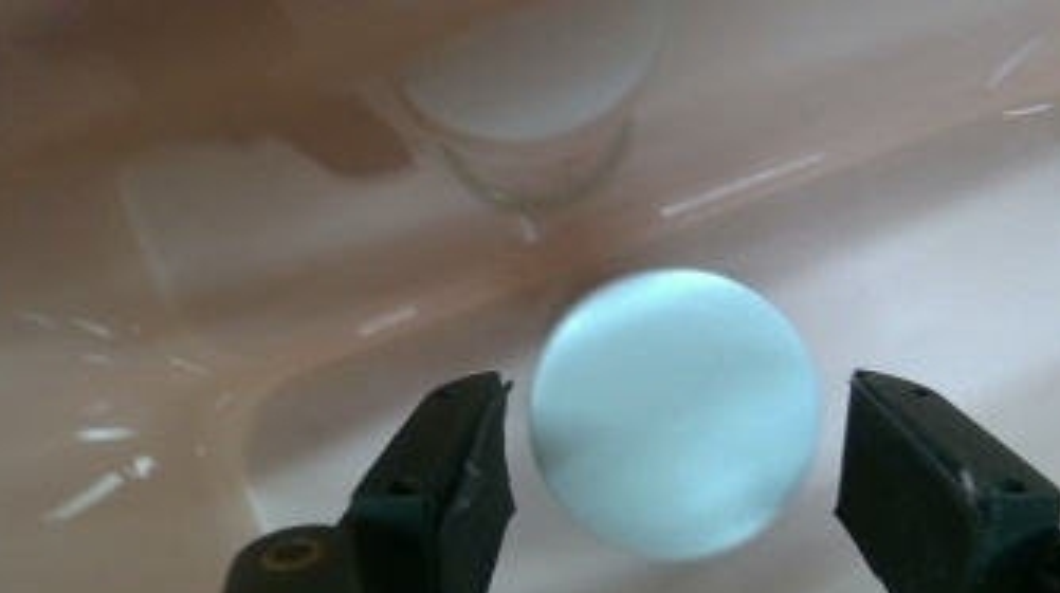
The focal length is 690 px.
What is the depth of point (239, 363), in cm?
14.0
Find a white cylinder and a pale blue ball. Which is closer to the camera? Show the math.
White cylinder: at (522, 103), depth ≈ 14.0 cm
Pale blue ball: at (674, 413), depth ≈ 9.3 cm
Compare the depths: 9.3 < 14.0
Closer: pale blue ball
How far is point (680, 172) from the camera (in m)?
0.144
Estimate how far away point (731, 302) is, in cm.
9.3
